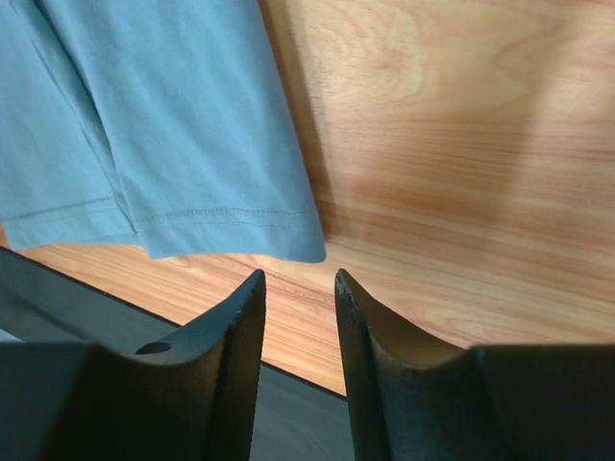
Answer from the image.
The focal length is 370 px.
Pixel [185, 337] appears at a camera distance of 8.2 centimeters.
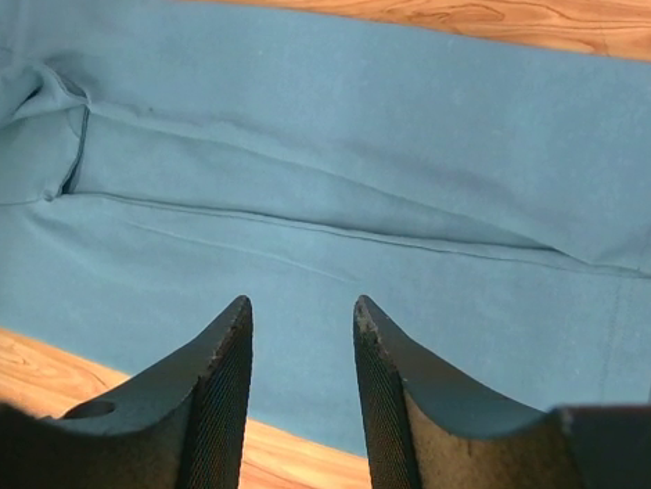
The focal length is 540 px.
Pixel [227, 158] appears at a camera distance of 36.0 centimeters.
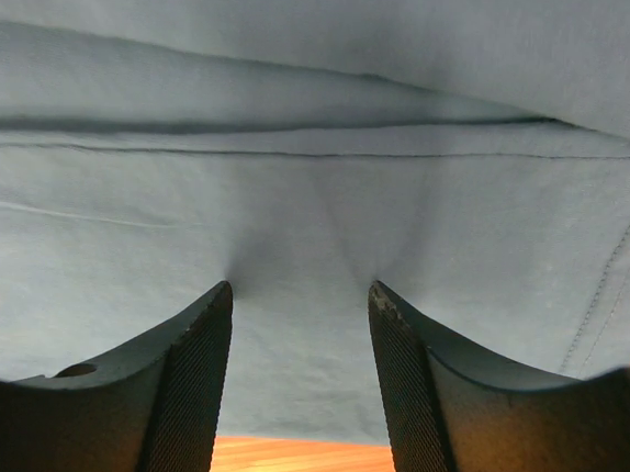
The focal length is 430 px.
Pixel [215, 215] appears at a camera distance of 13.7 centimeters.
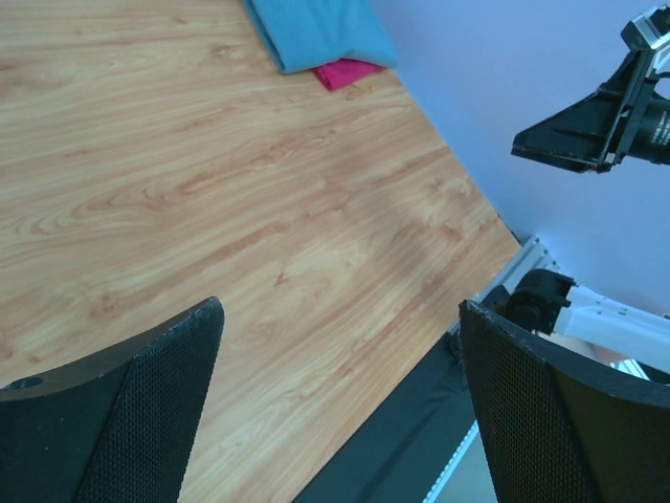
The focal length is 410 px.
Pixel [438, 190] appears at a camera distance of 76.8 centimeters.
